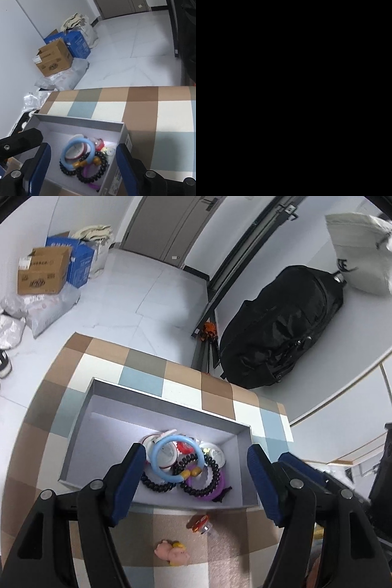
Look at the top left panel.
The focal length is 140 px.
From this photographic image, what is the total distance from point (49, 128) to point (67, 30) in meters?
1.27

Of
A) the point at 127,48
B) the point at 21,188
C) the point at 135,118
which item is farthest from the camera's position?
the point at 127,48

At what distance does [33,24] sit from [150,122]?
52.80 inches

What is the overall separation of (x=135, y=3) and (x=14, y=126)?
7.655 feet

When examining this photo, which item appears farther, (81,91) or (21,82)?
(21,82)

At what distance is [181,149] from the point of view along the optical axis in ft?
0.55

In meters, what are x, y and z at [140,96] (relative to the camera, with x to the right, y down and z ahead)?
(0.083, -0.003, 0.267)

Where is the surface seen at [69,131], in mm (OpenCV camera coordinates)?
(-52, 60, 250)

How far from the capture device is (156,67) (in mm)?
938

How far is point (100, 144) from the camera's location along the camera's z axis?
21.5 cm

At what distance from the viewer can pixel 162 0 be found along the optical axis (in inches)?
64.37

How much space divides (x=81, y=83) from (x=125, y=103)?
888 mm

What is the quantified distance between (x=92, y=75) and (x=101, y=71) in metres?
0.07

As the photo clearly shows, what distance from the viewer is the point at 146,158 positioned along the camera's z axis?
18.2 centimetres

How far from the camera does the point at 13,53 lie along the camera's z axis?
0.94 m

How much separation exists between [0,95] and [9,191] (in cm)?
105.3

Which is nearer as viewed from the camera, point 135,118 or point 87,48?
point 135,118

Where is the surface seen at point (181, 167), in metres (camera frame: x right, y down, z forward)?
(0.116, 0.090, 0.151)

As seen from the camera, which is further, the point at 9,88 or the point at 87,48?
the point at 87,48

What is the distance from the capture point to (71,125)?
0.23 meters

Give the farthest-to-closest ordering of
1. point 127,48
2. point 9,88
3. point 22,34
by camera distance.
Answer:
point 127,48 > point 22,34 > point 9,88

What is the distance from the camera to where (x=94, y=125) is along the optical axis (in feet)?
0.65

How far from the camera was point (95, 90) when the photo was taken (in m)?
0.33
